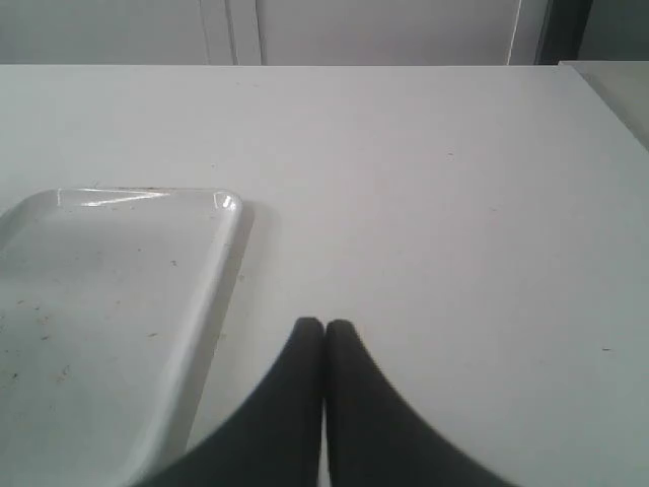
Q1. So how far away from us is the point at [78, 332] in this picture?
A1. The point at [78, 332] sits about 331mm away.

Q2. How far back from the lens is the point at [523, 151]?
A2. I'd estimate 509mm.

Q3. Between the point at [266, 140] and the point at [559, 416], which is further from where the shot was taken?
A3. the point at [266, 140]

Q4. Compared with the point at [176, 80], is the point at [333, 21] closer to the camera?
A4. no

